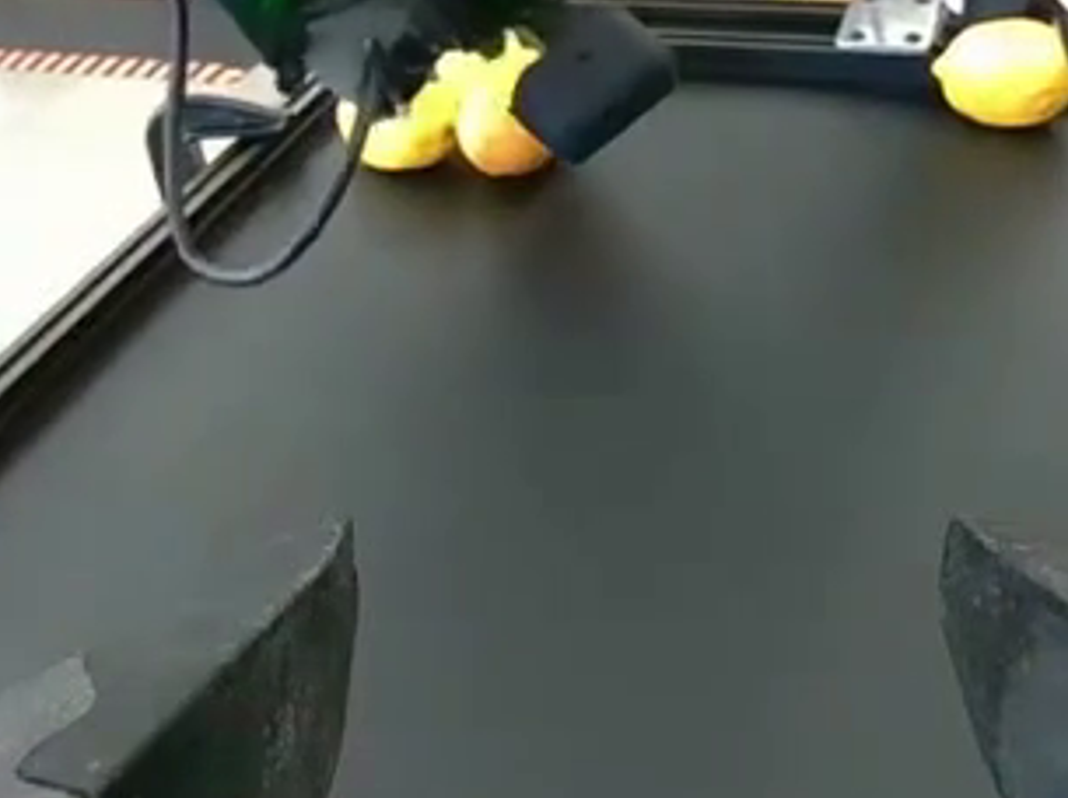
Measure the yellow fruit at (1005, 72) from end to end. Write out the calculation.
Actual span ≈ 5.9 cm
Endpoints: (980, 21), (1032, 125)
Apparent span = √((1032 - 980)² + (125 - 21)²) = 116 px
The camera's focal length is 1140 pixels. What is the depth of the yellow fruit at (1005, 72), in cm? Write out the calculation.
Distance from the camera = focal length · actual span / apparent span = 1140 · 5.9 / 116 = 58.0 cm
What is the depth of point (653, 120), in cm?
62.1
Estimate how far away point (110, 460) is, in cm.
44.9
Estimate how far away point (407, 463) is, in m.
0.431
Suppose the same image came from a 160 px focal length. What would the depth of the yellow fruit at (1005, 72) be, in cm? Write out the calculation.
Distance from the camera = focal length · actual span / apparent span = 160 · 5.9 / 116 = 8.1 cm
